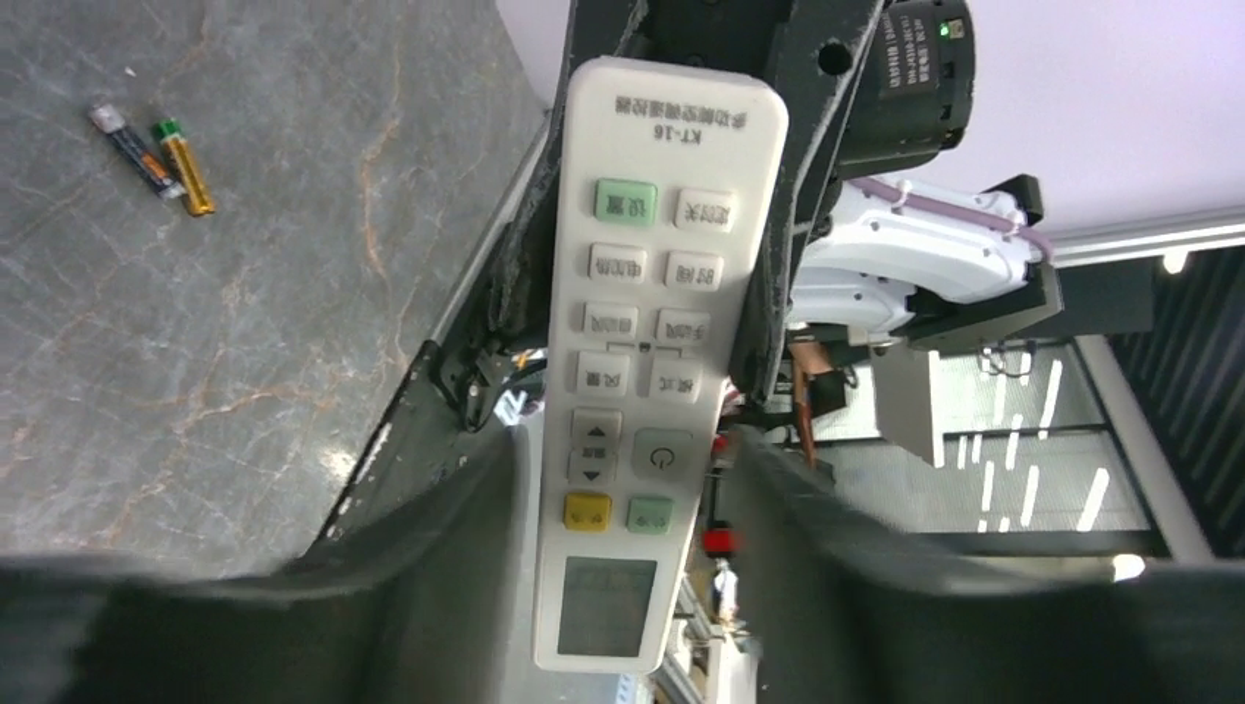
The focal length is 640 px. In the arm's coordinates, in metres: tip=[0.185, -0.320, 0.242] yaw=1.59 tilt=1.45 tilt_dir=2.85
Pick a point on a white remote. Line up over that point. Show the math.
White remote: at (676, 128)
Going straight down, the gripper lands at: (31, 492)
Offset right in the image ≈ -0.057 m, after correcting for the viewing angle (in raw pixels, the point is right of the landing spot)
Offset up in the image ≈ 0.033 m
Image right, in the arm's axes = (cos(yaw), sin(yaw)) = (cos(1.59), sin(1.59)) = (-0.019, 1.000)
Image up, in the arm's axes = (-sin(yaw), cos(yaw)) = (-1.000, -0.019)
Move = offset right × image right + offset up × image up = -0.057 × (-0.019, 1.000) + 0.033 × (-1.000, -0.019) = (-0.032, -0.058) m
Goal = tip + move = (0.185, -0.320) + (-0.032, -0.058) = (0.153, -0.378) m
Distance to move = √((-0.032)² + (-0.058)²) = 0.066 m
Lined up before the move (within 0.02 m)? 0.066 ≥ 0.02, so no
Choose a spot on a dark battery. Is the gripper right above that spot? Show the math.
Dark battery: at (106, 118)
Going straight down, the gripper lands at: (31, 492)
Offset right in the image ≈ -0.021 m, after correcting for the viewing angle (in raw pixels, the point is right of the landing spot)
Offset up in the image ≈ 0.149 m
Image right, in the arm's axes = (cos(yaw), sin(yaw)) = (cos(1.59), sin(1.59)) = (-0.019, 1.000)
Image up, in the arm's axes = (-sin(yaw), cos(yaw)) = (-1.000, -0.019)
Move = offset right × image right + offset up × image up = -0.021 × (-0.019, 1.000) + 0.149 × (-1.000, -0.019) = (-0.149, -0.024) m
Goal = tip + move = (0.185, -0.320) + (-0.149, -0.024) = (0.036, -0.344) m
Distance to move = √((-0.149)² + (-0.024)²) = 0.151 m
Lined up (within 0.02 m)? 0.151 ≥ 0.02, so no
